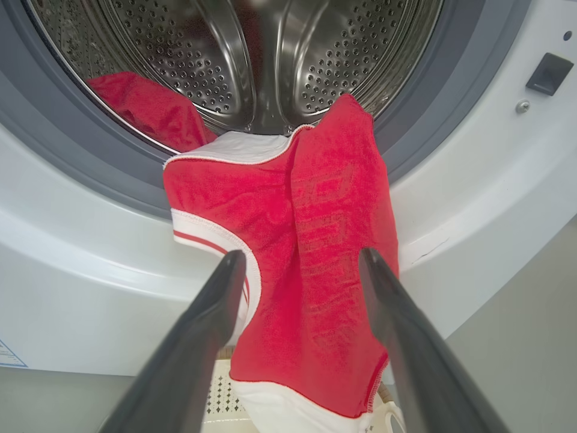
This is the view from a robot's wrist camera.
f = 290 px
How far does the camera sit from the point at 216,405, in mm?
395 mm
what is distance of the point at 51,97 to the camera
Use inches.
8.8 in
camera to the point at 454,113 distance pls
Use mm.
198 mm
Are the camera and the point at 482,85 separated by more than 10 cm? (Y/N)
Y
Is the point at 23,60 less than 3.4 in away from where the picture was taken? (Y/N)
N
